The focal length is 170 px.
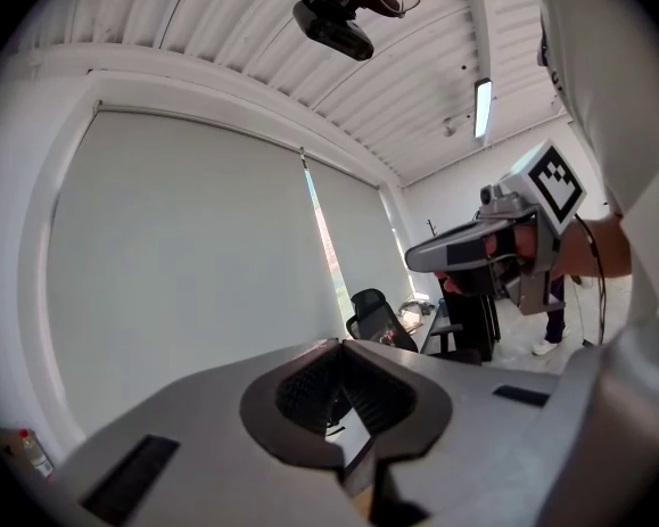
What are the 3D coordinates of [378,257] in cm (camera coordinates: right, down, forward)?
(65.2, -7.4, 223.4)

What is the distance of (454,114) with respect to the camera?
5.563 feet

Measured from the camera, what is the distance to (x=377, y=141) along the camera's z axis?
226.5 cm

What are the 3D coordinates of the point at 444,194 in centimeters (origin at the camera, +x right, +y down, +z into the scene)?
(249.5, -150.5, 311.8)

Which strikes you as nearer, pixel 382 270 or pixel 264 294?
pixel 264 294

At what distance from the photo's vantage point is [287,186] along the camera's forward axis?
1.437 m

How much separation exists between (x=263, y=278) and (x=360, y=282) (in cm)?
101.5

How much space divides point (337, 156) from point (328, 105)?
25.21 inches

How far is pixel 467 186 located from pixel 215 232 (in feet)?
14.057

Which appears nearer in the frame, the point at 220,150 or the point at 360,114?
the point at 220,150

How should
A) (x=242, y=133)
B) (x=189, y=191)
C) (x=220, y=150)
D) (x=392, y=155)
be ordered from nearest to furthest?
(x=189, y=191) < (x=220, y=150) < (x=242, y=133) < (x=392, y=155)

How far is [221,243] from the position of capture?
93.1 cm

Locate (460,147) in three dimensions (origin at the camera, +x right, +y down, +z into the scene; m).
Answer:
(2.738, -2.440, 2.599)

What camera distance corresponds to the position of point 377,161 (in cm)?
271.6

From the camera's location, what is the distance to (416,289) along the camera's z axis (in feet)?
9.420

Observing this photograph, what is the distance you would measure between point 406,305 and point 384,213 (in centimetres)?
167.4

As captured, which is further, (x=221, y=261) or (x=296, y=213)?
(x=296, y=213)

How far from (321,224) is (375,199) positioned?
5.438 ft

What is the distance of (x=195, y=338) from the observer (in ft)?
2.298

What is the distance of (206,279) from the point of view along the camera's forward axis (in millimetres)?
825

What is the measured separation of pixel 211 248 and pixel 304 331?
2.636 ft

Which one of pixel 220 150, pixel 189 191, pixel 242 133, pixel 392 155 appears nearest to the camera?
pixel 189 191

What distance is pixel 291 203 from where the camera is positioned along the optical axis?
1.423 meters
